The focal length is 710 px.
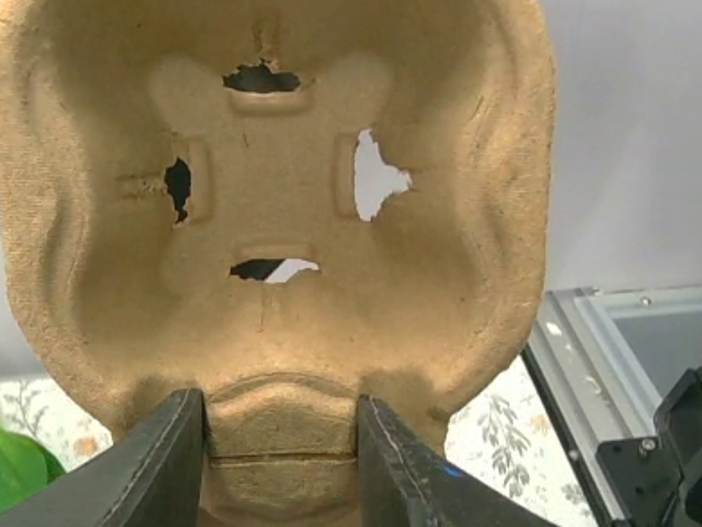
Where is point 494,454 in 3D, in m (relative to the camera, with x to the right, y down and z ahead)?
(0.116, 0.155, 0.574)

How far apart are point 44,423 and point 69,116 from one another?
1.758ft

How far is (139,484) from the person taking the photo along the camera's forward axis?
0.089 metres

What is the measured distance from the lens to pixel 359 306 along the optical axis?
0.164 m

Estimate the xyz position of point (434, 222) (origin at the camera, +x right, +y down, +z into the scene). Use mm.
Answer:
(17, -8, 154)

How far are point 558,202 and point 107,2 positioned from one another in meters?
0.593

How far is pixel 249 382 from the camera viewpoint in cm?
14.1

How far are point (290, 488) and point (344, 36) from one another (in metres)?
0.094

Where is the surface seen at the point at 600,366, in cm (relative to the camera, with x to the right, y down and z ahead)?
(22.6, 9.5, 65.9)

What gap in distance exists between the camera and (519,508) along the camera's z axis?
87mm

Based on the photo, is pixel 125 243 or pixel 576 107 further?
pixel 576 107

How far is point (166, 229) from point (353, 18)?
63 millimetres

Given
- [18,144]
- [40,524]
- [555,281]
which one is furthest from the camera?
[555,281]

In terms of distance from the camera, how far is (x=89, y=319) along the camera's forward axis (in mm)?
138

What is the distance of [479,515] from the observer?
83mm

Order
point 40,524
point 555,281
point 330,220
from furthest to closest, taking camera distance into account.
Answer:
point 555,281, point 330,220, point 40,524

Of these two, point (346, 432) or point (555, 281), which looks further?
point (555, 281)

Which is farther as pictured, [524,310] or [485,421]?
[485,421]

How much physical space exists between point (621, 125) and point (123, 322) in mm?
575

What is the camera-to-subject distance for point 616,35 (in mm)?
584

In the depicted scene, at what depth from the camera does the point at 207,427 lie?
0.462 feet

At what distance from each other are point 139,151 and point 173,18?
2.9 cm

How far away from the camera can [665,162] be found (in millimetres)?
664
